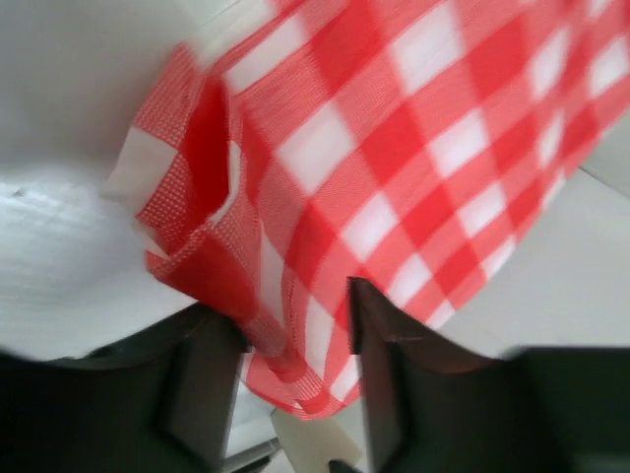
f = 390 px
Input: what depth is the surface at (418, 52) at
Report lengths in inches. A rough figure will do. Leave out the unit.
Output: 6
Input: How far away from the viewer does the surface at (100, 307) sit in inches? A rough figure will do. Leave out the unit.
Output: 6
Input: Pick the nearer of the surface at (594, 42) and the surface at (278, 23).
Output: surface at (278, 23)
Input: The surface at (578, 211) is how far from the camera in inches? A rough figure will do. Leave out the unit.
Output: 28
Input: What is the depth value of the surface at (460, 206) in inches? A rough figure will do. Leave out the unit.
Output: 9
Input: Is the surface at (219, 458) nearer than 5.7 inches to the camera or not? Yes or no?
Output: yes
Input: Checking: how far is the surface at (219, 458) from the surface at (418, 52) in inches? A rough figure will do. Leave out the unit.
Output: 7
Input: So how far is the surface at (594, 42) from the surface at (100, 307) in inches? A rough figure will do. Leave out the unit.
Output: 12
